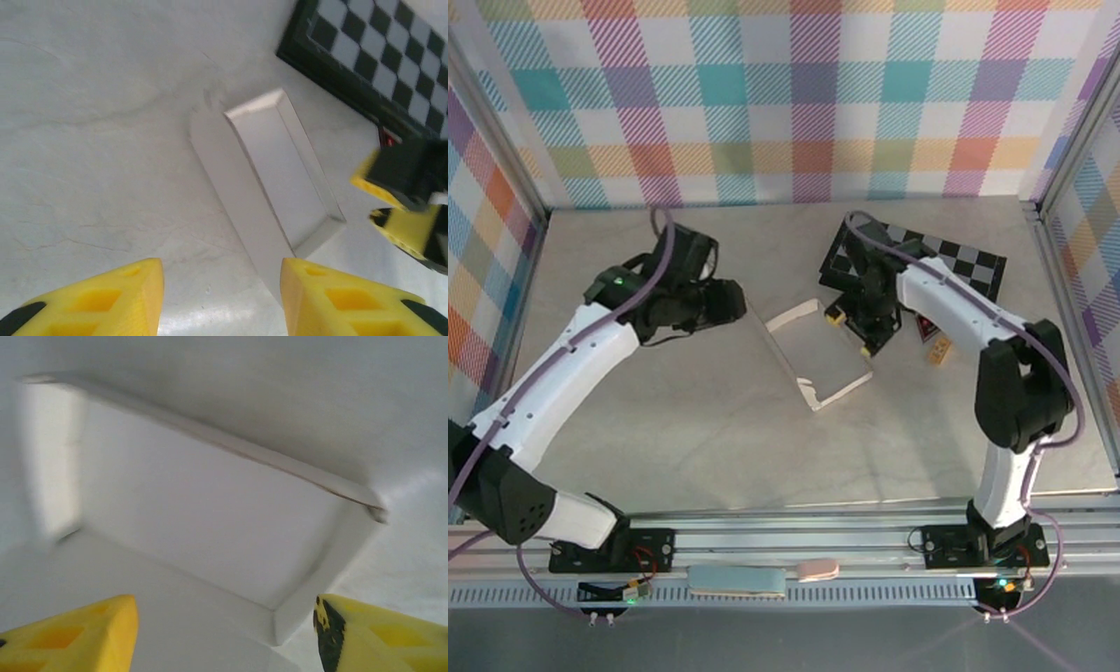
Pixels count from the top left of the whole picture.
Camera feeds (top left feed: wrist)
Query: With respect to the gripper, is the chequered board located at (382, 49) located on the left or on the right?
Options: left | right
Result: right
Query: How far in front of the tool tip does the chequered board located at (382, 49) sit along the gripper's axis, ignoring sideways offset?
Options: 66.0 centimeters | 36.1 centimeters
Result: 36.1 centimeters
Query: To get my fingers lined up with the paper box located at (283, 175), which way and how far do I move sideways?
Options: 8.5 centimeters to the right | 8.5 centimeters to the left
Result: 8.5 centimeters to the right
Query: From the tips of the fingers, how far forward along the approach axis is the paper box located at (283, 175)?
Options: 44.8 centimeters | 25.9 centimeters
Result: 25.9 centimeters
